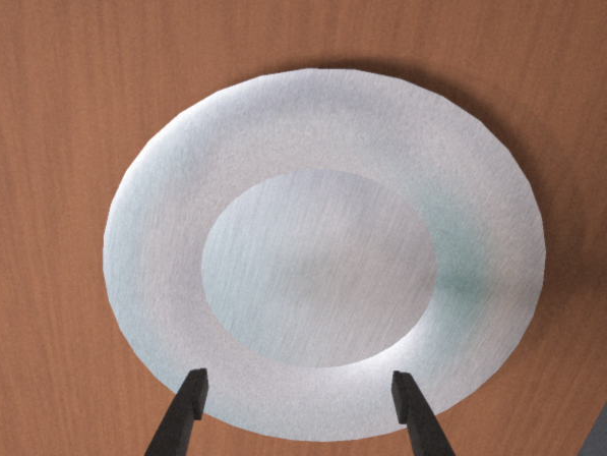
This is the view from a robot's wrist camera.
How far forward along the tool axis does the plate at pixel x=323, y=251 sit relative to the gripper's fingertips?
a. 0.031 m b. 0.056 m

b

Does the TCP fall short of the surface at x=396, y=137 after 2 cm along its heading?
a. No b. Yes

b

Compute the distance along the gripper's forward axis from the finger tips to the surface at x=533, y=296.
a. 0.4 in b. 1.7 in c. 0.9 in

b

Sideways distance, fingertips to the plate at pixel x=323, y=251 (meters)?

0.010 m to the right

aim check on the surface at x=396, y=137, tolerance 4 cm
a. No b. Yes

a

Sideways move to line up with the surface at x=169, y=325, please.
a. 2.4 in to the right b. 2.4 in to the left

b

